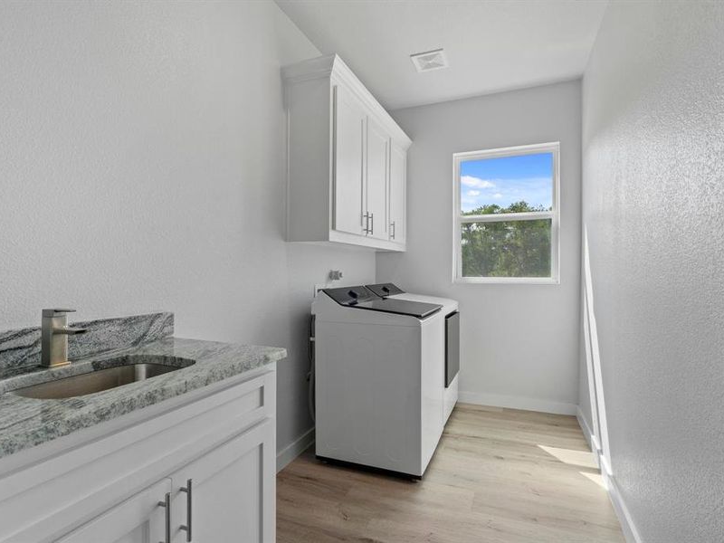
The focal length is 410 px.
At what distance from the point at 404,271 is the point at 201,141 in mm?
2294

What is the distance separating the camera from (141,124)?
1578 mm

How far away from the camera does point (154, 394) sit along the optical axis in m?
0.92

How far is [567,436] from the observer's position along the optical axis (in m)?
2.87

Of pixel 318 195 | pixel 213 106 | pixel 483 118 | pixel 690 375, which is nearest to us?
pixel 690 375

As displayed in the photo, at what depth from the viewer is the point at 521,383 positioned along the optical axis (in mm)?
3428

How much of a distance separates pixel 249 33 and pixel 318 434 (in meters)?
2.26

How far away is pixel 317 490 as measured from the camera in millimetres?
2181

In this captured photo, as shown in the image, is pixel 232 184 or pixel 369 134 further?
pixel 369 134

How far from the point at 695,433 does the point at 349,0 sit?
8.13 ft

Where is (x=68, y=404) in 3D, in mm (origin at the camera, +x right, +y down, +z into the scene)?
(-585, 264, 831)

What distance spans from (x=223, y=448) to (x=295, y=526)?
1023 mm

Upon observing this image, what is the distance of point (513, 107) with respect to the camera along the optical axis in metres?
3.43

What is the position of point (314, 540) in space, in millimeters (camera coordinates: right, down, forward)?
(-205, 1168, 1795)

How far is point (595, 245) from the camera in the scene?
2.54m

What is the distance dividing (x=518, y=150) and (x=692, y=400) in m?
2.72

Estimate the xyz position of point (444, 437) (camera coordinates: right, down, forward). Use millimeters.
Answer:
(576, 1153, 2861)

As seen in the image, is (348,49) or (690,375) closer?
(690,375)

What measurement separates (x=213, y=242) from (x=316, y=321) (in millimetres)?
816

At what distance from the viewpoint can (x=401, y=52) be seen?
110 inches

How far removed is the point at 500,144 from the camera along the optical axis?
3477 mm

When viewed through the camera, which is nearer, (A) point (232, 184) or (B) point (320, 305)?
(A) point (232, 184)

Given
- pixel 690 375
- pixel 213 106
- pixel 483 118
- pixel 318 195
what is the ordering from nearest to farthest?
pixel 690 375, pixel 213 106, pixel 318 195, pixel 483 118
